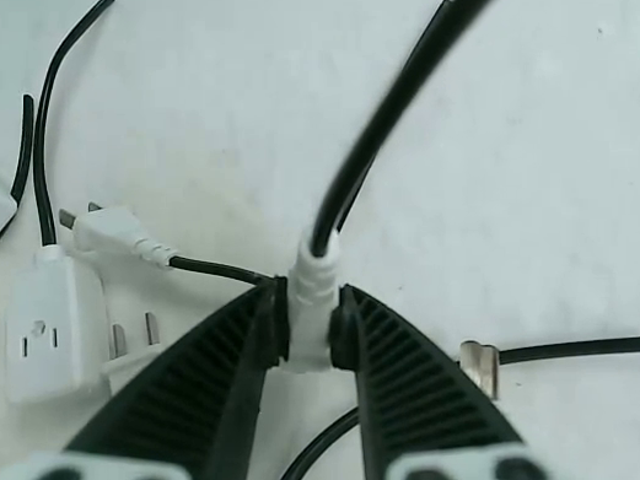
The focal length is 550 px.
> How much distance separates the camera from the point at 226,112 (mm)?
~223mm.
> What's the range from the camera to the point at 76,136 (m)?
~0.239m.
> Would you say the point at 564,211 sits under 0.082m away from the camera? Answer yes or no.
No.
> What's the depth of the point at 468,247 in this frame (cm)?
~18.3cm.
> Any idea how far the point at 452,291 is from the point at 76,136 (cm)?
~16.9cm.
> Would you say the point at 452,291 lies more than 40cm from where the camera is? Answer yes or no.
No.
